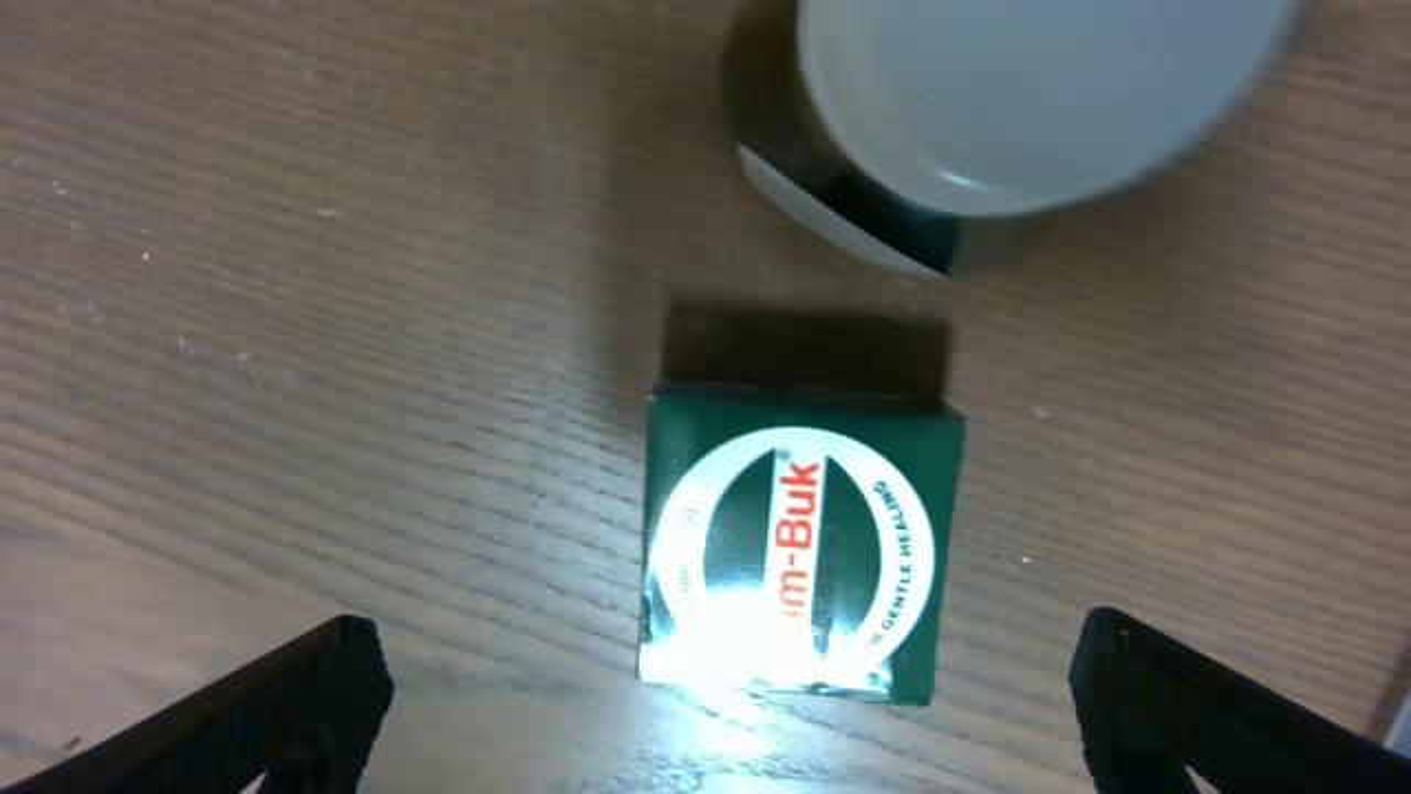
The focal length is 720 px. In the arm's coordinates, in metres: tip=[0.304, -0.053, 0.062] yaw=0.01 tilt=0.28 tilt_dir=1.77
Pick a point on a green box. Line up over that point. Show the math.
Green box: pixel (801, 477)
Where the gripper would land: (717, 524)
Error right in the picture ≈ 0.016 m
Error up in the picture ≈ 0.011 m
Picture right, in the arm's axes = (cos(yaw), sin(yaw)) = (cos(0.01), sin(0.01)) = (1.000, 0.010)
Picture up, in the arm's axes = (-sin(yaw), cos(yaw)) = (-0.010, 1.000)
Move = error right × picture right + error up × picture up = 0.016 × (1.000, 0.010) + 0.011 × (-0.010, 1.000) = (0.016, 0.011) m
Goal = tip + move = (0.304, -0.053) + (0.016, 0.011) = (0.320, -0.042) m
Length of the move = √(0.016² + 0.011²) = 0.019 m
Already lined up (within 0.02 m)? 0.019 < 0.02, so yes
